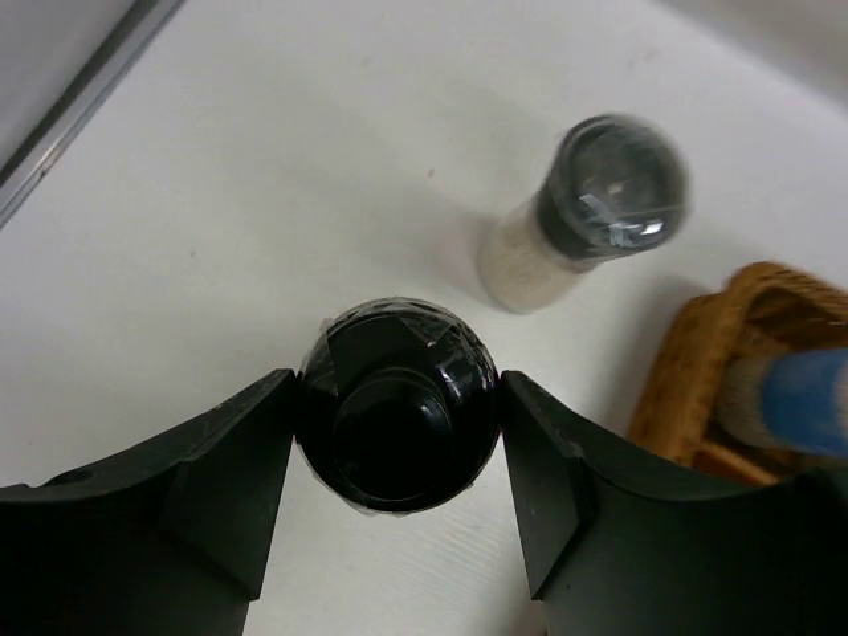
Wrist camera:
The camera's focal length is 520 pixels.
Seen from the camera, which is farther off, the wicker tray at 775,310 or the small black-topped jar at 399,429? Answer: The wicker tray, it's more distant.
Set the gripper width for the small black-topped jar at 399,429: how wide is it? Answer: 5.0 cm wide.
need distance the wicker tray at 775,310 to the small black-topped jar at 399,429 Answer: That's roughly 31.0 cm.
